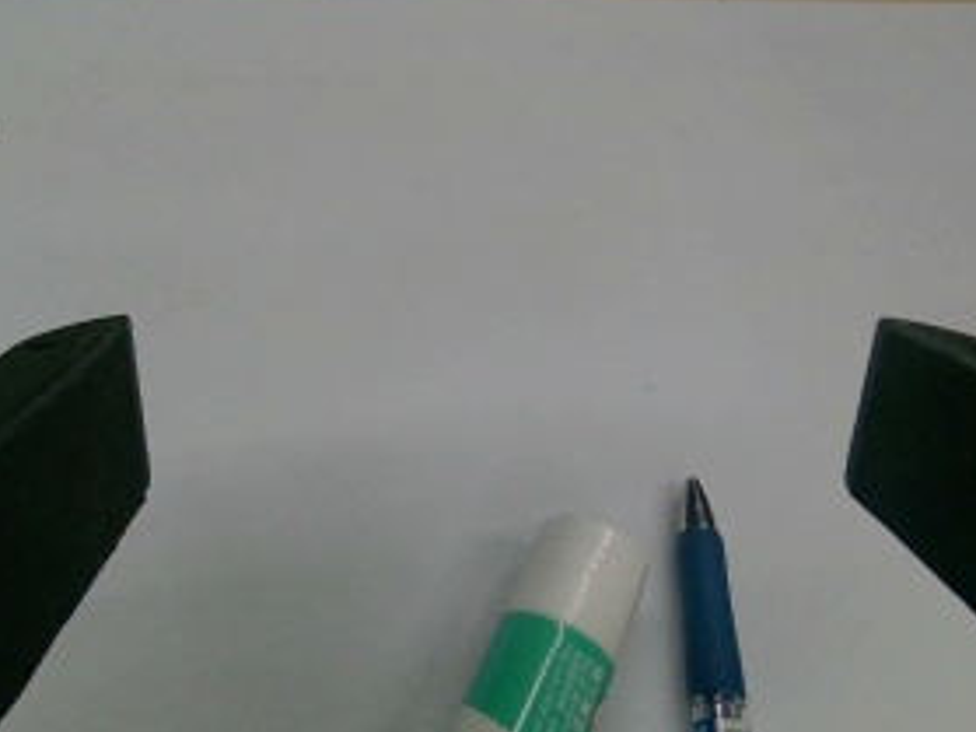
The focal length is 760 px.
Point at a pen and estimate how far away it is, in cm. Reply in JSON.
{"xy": [708, 625], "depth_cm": 17.2}
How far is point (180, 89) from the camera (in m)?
0.274
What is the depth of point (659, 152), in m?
0.301
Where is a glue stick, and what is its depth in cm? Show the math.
Location: (536, 691)
Edge pixels: (498, 631), (610, 681)
Size in the image = sqrt((610 - 498)**2 + (681 - 631)**2) = 123 px
Actual size ~ 2.4 cm
Distance = focal length * actual size / size in the image = 760 * 2.4 / 123 = 14.8 cm
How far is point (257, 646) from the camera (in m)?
0.161
